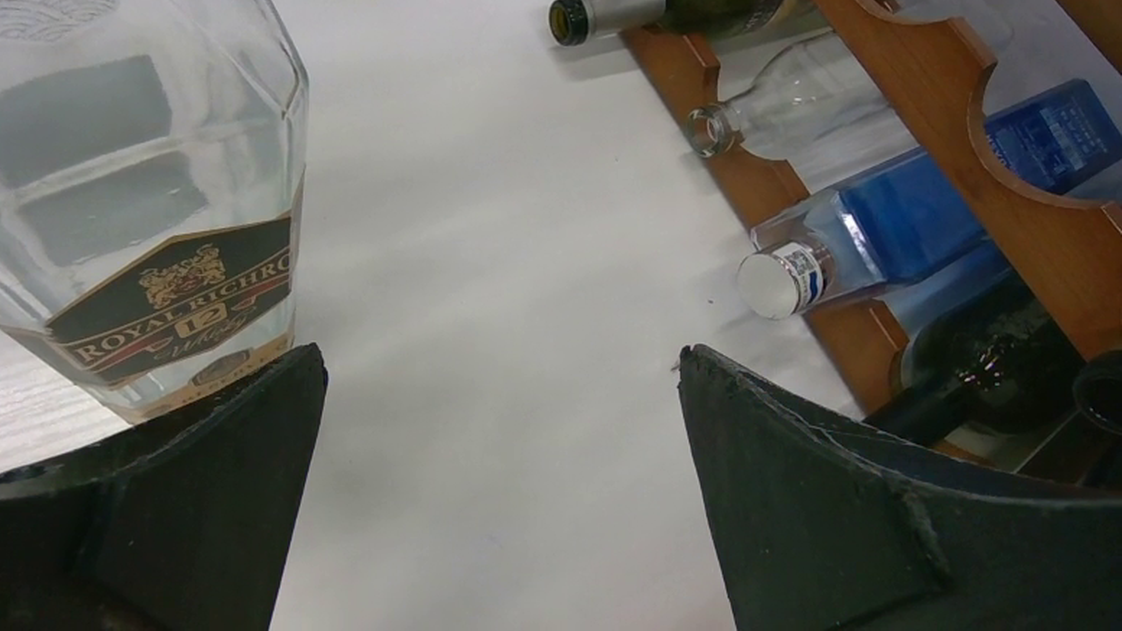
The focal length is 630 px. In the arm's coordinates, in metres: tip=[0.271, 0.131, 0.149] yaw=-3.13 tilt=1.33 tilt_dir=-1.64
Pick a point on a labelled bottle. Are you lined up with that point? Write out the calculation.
Labelled bottle: at (881, 230)
Where the gripper would land if lowered vertically: (398, 454)
Error right in the image: about 0.202 m
Error up in the image: about 0.098 m
Image right, in the arm's axes = (cos(yaw), sin(yaw)) = (cos(-3.13), sin(-3.13)) = (-1.000, -0.012)
Image up, in the arm's axes = (-sin(yaw), cos(yaw)) = (0.012, -1.000)
Move = error right * image right + error up * image up = 0.202 * (-1.000, -0.012) + 0.098 * (0.012, -1.000) = (-0.201, -0.100) m
Target = tip + move = (0.271, 0.131) + (-0.201, -0.100) = (0.070, 0.031) m
Length of the move = sqrt((-0.201)^2 + (-0.100)^2) = 0.225 m
Lined up (within 0.02 m)? 0.225 >= 0.02, so no
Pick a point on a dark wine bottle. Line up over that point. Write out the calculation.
Dark wine bottle: at (997, 360)
Where the gripper would land if lowered vertically: (398, 454)
Error right in the image: about 0.298 m
Error up in the image: about 0.053 m
Image right, in the arm's axes = (cos(yaw), sin(yaw)) = (cos(-3.13), sin(-3.13)) = (-1.000, -0.012)
Image up, in the arm's axes = (-sin(yaw), cos(yaw)) = (0.012, -1.000)
Move = error right * image right + error up * image up = 0.298 * (-1.000, -0.012) + 0.053 * (0.012, -1.000) = (-0.297, -0.057) m
Target = tip + move = (0.271, 0.131) + (-0.297, -0.057) = (-0.026, 0.074) m
Length of the move = sqrt((-0.297)^2 + (-0.057)^2) = 0.302 m
Lined up to begin with (within 0.02 m)? 0.302 >= 0.02, so no
